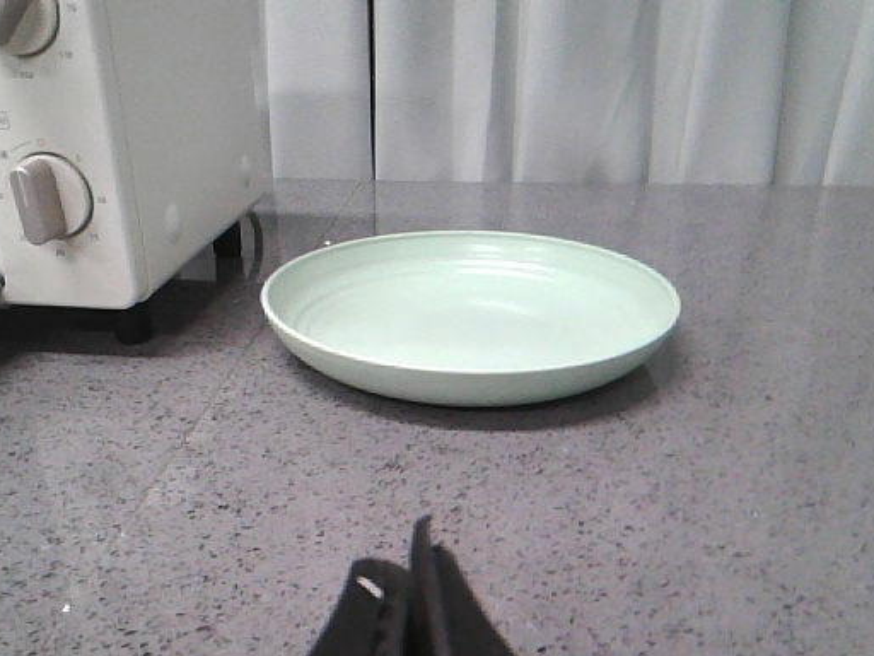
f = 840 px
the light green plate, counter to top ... 2.8 cm.
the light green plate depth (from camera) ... 43.3 cm.
